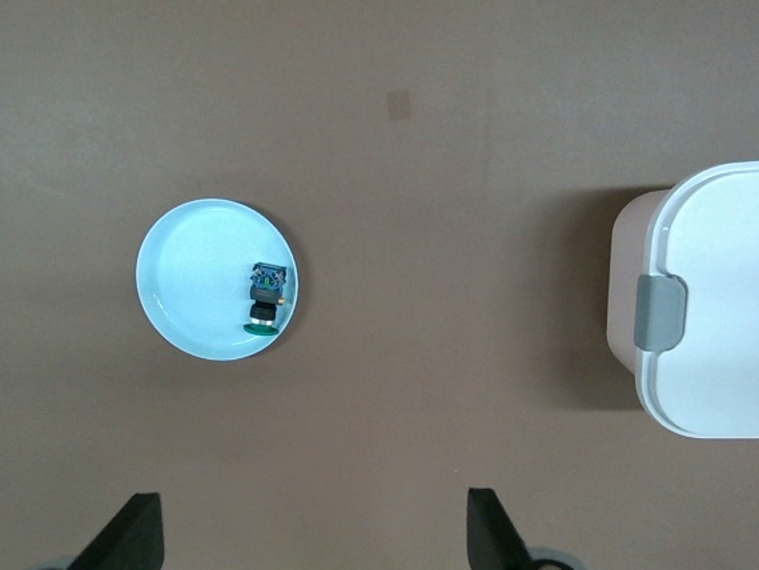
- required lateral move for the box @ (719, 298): Right.
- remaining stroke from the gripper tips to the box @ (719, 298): 28 cm.
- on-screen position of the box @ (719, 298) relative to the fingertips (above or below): Above.
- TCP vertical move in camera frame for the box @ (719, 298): Up.
